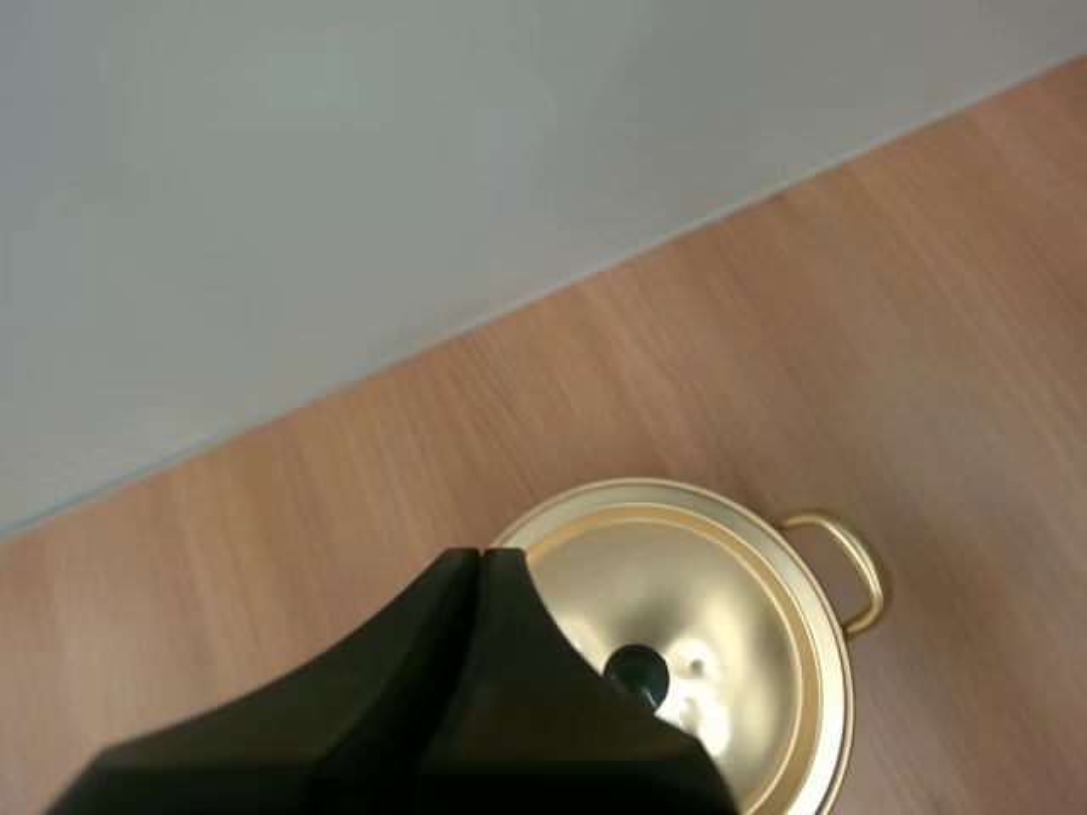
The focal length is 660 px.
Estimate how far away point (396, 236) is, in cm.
29.2
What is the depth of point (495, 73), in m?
0.231
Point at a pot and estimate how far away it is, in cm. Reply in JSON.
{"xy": [681, 595], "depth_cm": 28.5}
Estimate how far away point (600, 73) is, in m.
0.253
